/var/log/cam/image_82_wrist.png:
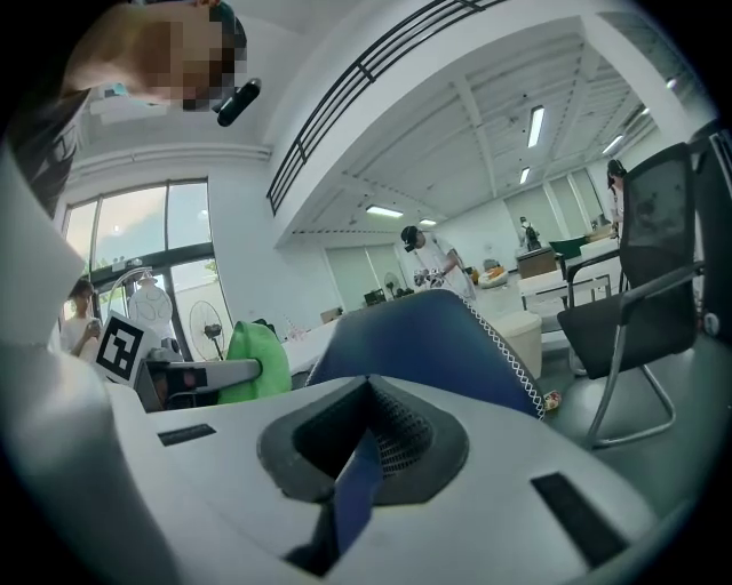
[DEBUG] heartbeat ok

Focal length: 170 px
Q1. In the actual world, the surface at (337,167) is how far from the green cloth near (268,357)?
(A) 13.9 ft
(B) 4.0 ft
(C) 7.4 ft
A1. C

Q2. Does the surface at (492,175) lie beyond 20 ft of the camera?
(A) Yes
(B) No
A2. B

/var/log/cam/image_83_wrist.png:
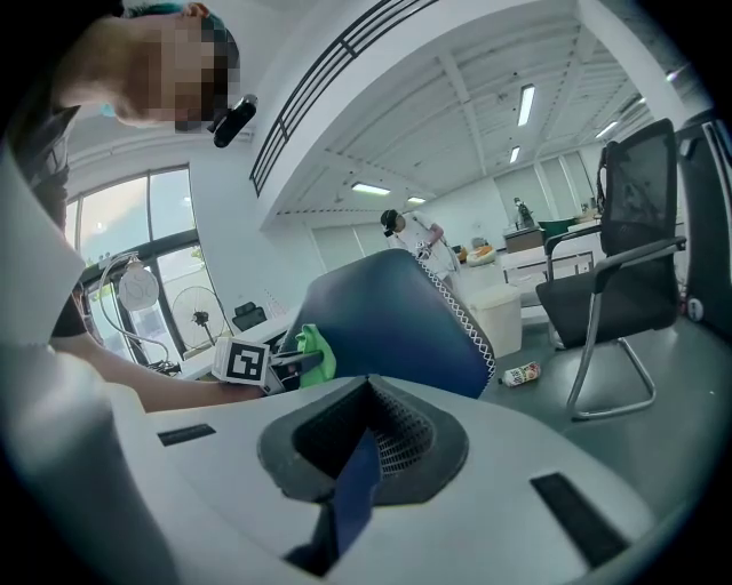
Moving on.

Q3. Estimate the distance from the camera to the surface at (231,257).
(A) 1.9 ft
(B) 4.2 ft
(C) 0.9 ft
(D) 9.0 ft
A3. D

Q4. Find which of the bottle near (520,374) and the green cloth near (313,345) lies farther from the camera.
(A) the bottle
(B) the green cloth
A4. A

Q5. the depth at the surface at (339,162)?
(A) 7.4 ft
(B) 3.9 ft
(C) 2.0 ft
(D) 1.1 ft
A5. A

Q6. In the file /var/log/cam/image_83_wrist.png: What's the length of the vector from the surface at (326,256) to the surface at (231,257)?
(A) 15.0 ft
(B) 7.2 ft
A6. B

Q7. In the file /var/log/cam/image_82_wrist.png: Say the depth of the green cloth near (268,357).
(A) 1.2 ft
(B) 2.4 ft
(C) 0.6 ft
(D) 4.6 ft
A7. C

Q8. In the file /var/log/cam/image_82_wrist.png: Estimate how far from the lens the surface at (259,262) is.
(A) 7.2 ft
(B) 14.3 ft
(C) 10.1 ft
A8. C

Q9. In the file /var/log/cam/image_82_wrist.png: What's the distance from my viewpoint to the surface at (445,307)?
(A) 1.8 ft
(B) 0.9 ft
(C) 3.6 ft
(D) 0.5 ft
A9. B

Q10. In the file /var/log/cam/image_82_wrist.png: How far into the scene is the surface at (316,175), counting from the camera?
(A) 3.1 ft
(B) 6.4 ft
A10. B

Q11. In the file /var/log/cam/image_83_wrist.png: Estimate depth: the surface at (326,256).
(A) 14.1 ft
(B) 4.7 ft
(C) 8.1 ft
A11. A

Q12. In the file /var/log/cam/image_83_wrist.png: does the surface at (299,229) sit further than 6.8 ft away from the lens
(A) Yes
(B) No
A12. A

